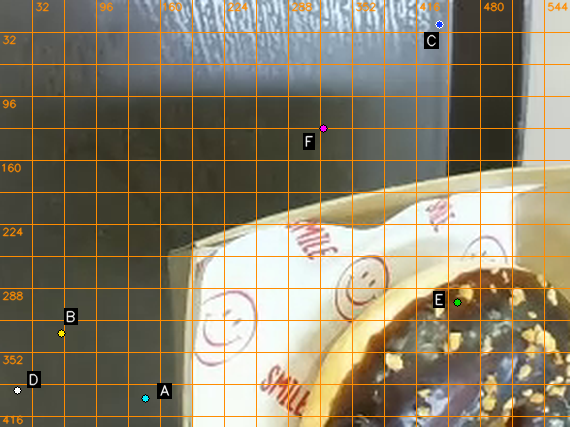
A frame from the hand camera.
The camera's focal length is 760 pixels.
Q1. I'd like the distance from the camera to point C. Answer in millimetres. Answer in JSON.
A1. {"value_mm": 275}

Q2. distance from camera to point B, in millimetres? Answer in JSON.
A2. {"value_mm": 276}

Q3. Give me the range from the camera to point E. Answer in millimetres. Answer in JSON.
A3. {"value_mm": 164}

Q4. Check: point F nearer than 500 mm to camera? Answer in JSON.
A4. {"value": true}

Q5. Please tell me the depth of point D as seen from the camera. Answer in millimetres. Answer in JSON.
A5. {"value_mm": 279}

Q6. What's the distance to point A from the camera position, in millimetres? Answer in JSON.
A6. {"value_mm": 292}

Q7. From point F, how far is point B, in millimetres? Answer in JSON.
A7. {"value_mm": 125}

